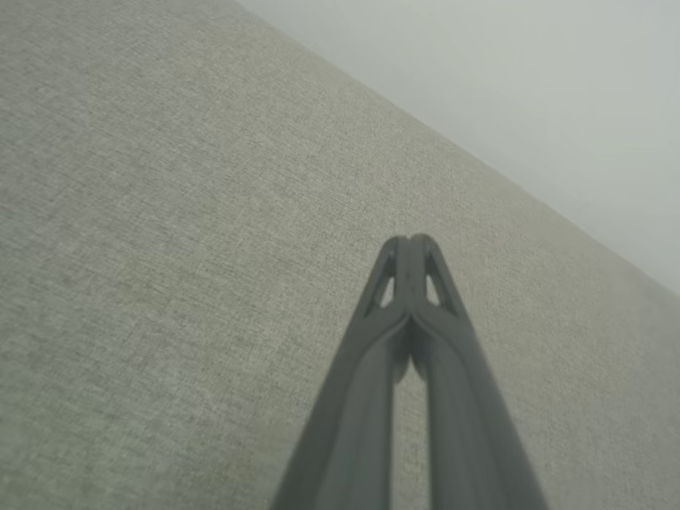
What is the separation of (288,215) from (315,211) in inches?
0.71

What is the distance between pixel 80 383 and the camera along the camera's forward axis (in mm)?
165

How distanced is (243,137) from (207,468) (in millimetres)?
182

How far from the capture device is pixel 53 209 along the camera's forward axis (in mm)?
197

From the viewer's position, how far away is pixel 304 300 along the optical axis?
22.2 cm

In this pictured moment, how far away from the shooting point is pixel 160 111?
10.17 inches

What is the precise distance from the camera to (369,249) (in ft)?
0.871

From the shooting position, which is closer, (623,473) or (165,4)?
(623,473)

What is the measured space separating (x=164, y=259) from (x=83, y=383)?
5.7 centimetres

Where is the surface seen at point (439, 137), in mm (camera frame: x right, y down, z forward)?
(96, -116, 414)

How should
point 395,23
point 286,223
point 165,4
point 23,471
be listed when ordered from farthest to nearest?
point 395,23 > point 165,4 > point 286,223 > point 23,471

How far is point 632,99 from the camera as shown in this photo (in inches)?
20.77

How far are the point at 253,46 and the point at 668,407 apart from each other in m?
0.441

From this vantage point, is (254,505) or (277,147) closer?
(254,505)

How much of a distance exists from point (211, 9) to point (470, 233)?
0.280m

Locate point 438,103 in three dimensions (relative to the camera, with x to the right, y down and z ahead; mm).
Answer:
(137, -216, 595)

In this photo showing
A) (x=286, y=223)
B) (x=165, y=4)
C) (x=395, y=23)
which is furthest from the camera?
(x=395, y=23)

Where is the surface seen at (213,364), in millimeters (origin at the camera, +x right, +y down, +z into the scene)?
(-48, 42, 187)

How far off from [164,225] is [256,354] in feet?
0.237

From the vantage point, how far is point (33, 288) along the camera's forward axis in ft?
0.578

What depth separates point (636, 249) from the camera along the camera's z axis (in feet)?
2.232

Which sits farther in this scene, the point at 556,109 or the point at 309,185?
the point at 556,109

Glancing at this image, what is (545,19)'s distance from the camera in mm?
493
